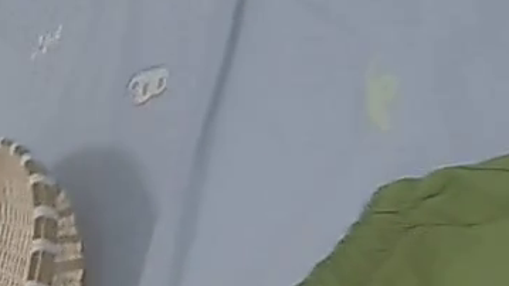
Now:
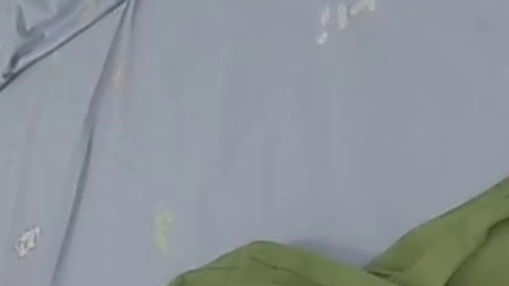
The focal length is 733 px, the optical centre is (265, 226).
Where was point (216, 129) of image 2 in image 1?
out of view
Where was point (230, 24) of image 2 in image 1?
out of view
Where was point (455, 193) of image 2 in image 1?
out of view
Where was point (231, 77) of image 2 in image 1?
out of view
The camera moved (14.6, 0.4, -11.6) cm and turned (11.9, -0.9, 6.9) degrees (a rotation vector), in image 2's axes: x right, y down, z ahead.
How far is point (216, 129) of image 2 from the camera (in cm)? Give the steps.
Same point in image 1: out of view, so can't triangulate
Depth ~ 54.2 cm
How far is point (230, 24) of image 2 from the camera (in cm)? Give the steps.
Same point in image 1: out of view, so can't triangulate
Depth ~ 59.4 cm
